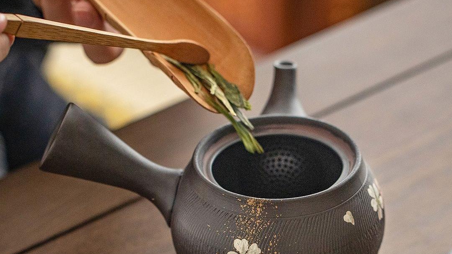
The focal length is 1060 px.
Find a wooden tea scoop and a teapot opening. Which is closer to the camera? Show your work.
Wooden tea scoop: pixel (102, 38), depth ≈ 47.2 cm
Teapot opening: pixel (277, 168), depth ≈ 53.0 cm
Depths: 47.2 < 53.0
Closer to the camera: wooden tea scoop
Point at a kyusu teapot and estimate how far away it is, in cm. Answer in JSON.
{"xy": [251, 207], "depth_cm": 46.4}
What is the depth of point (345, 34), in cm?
78.0
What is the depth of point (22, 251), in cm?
57.0
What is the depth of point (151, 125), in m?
0.676
